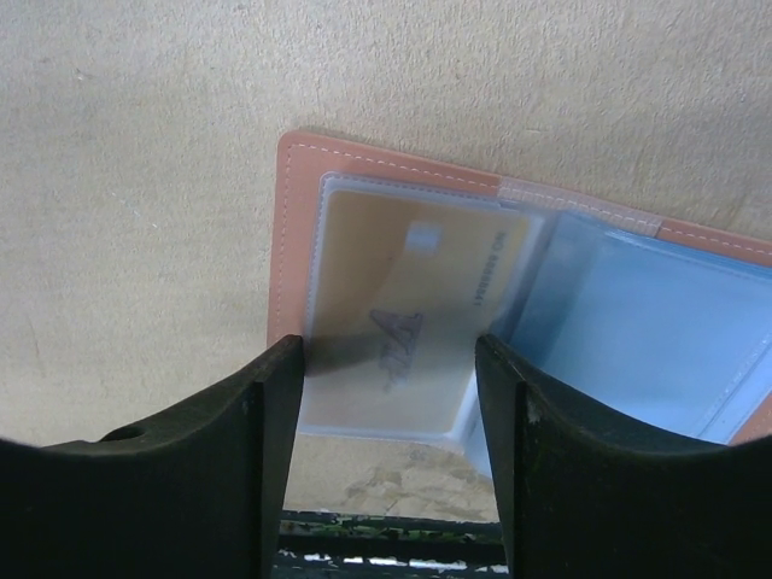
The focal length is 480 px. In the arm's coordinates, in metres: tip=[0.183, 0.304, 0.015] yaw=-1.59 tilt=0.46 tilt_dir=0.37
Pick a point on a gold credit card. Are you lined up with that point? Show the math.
Gold credit card: at (411, 280)
Spot straight below the gripper: (393, 338)
Gap right in the image ≈ 0.006 m
Gap up in the image ≈ 0.021 m
Image right, in the arm's axes = (cos(yaw), sin(yaw)) = (cos(-1.59), sin(-1.59)) = (-0.019, -1.000)
Image up, in the arm's axes = (-sin(yaw), cos(yaw)) = (1.000, -0.019)
Move = gap right * image right + gap up * image up = 0.006 * (-0.019, -1.000) + 0.021 * (1.000, -0.019) = (0.021, -0.006) m
Goal = tip + move = (0.183, 0.304) + (0.021, -0.006) = (0.204, 0.298) m
Length of the move = sqrt(0.021^2 + (-0.006)^2) = 0.022 m
Lined up (within 0.02 m)? 0.022 >= 0.02, so no
